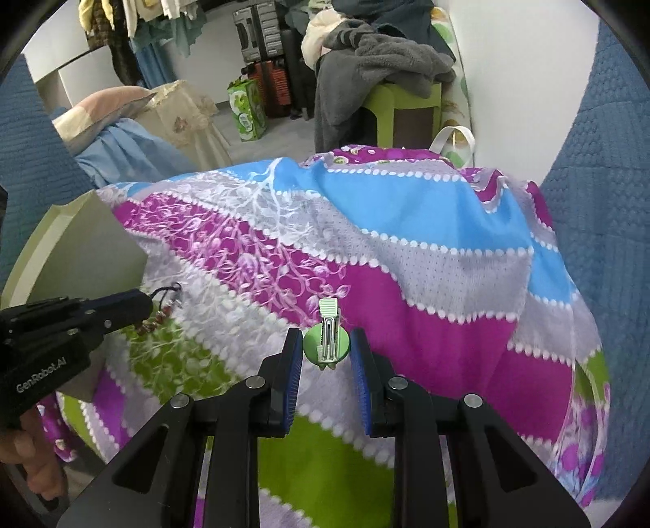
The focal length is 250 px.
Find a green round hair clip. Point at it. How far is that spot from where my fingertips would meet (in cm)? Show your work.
Where the fingertips would meet: at (325, 339), depth ~ 12.9 cm
Green round hair clip: at (326, 341), depth ~ 12.1 cm
Ahead = object depth - fingertip depth = 12.1 - 12.9 = -0.8 cm
Right of the fingertips ~ 0.0 cm
Down from the fingertips ~ -0.1 cm
Total distance = sqrt(ahead**2 + right**2 + down**2) = sqrt((-0.8)**2 + 0.0**2 + (-0.1)**2) = 0.8 cm
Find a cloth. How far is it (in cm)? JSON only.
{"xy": [366, 65], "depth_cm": 37.7}
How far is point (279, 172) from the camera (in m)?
0.266
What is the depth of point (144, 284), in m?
0.188
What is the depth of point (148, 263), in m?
0.208
